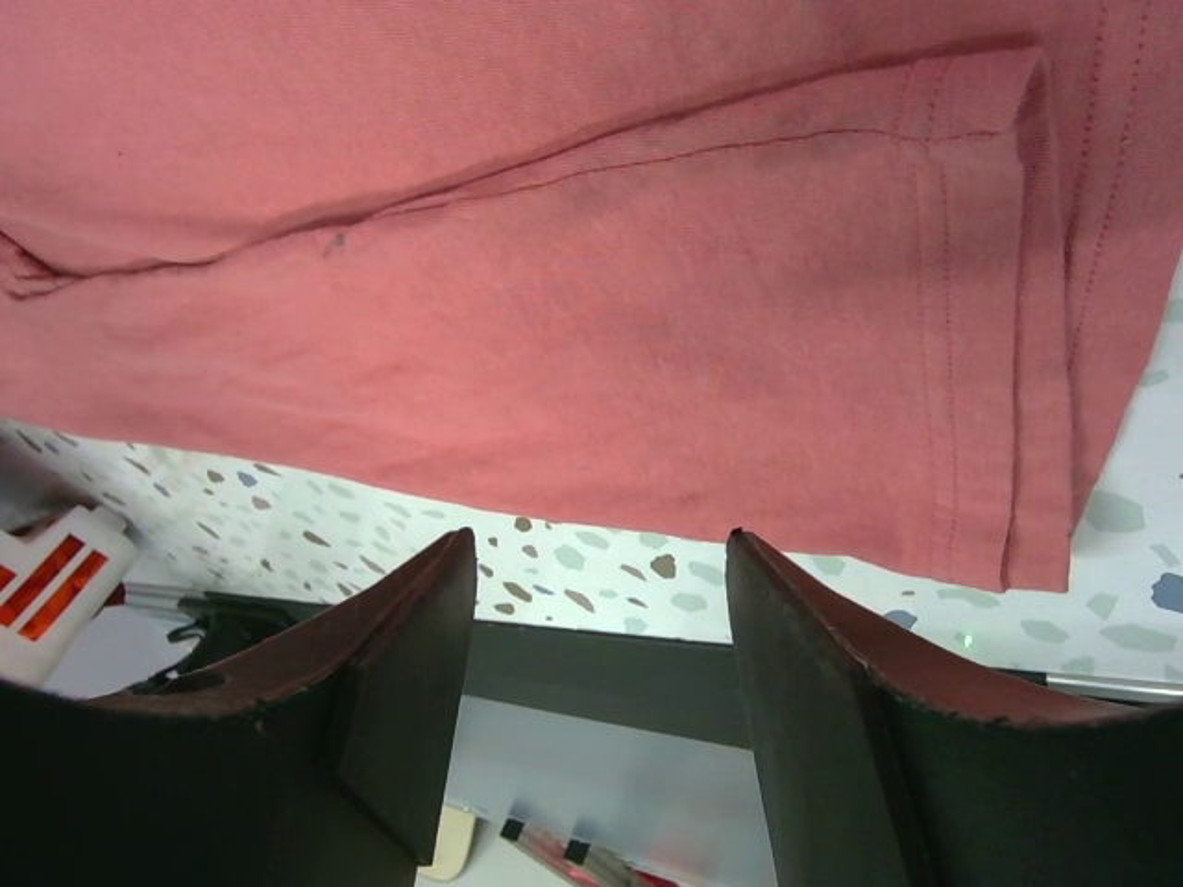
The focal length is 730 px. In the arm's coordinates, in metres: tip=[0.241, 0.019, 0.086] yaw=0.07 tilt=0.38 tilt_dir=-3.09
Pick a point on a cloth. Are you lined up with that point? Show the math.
Cloth: pixel (803, 272)
Where the gripper would land: (709, 312)
Error right in the picture ≈ 0.021 m
Error up in the picture ≈ 0.020 m
Picture right, in the arm's axes = (cos(yaw), sin(yaw)) = (cos(0.07), sin(0.07)) = (0.998, 0.070)
Picture up, in the arm's axes = (-sin(yaw), cos(yaw)) = (-0.070, 0.998)
Move = error right * picture right + error up * picture up = 0.021 * (0.998, 0.070) + 0.020 * (-0.070, 0.998) = (0.020, 0.021) m
New position = tip + move = (0.241, 0.019) + (0.020, 0.021) = (0.261, 0.040) m
Distance to move = sqrt(0.020^2 + 0.021^2) = 0.029 m
Lined up (within 0.02 m)? 0.029 >= 0.02, so no
